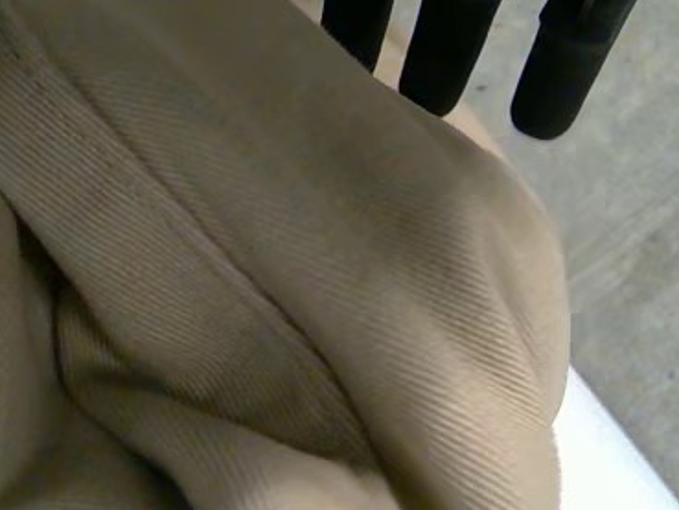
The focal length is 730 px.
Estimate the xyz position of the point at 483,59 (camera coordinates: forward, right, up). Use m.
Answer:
(0.756, 0.142, 0.195)

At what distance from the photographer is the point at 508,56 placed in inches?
29.15

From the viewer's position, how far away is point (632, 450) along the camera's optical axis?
1.884 ft

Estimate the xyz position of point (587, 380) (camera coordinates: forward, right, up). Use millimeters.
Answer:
(634, 206, -105)

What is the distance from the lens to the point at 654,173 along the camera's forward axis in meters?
0.647

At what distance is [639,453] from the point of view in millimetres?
592

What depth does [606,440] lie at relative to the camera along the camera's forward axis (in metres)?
0.514

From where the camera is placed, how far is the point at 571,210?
67.5 centimetres

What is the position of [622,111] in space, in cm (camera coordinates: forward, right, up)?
(67.2, 24.5, 12.5)

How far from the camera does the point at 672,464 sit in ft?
1.932

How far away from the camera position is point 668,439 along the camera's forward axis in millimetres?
595

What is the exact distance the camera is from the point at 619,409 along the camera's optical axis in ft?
2.023
